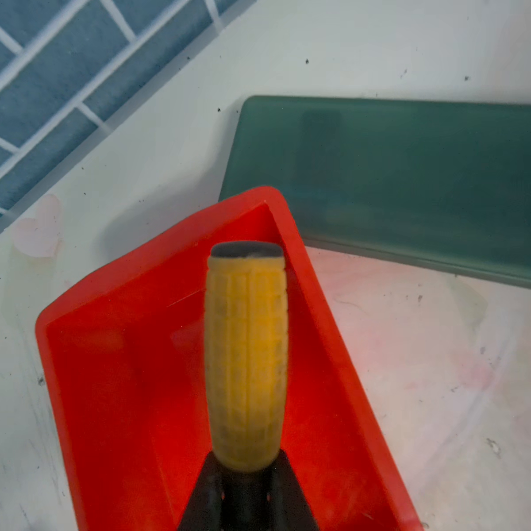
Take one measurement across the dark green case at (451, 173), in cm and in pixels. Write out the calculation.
Actual span ≈ 7.9 cm
Edges: (448, 271), (454, 102)
Apparent span = √((454 - 448)² + (271 - 102)²) = 169 px
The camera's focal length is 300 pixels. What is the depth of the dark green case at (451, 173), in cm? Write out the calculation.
Depth = focal length · actual span / apparent span = 300 · 7.9 / 169 = 14.0 cm
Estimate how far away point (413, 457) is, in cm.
14.6
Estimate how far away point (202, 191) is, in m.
0.202
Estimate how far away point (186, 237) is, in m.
0.137
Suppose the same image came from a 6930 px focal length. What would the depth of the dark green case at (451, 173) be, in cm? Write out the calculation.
Depth = focal length · actual span / apparent span = 6930 · 7.9 / 169 = 323.9 cm
